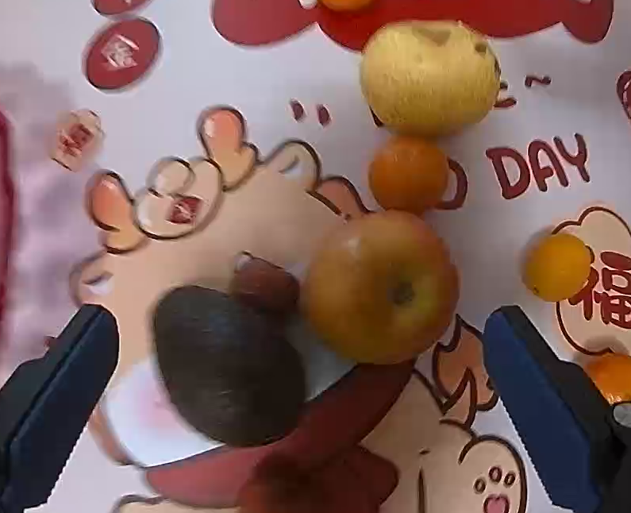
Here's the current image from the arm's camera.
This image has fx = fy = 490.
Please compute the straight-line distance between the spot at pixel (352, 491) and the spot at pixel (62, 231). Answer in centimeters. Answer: 20.1cm.
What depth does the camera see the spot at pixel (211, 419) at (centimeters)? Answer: 18.0cm.
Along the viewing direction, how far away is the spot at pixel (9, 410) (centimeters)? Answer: 7.4cm.
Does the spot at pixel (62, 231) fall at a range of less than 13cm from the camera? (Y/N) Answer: N.
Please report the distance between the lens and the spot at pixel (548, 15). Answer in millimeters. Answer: 289mm.
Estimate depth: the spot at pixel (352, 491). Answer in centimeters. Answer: 20.9cm.
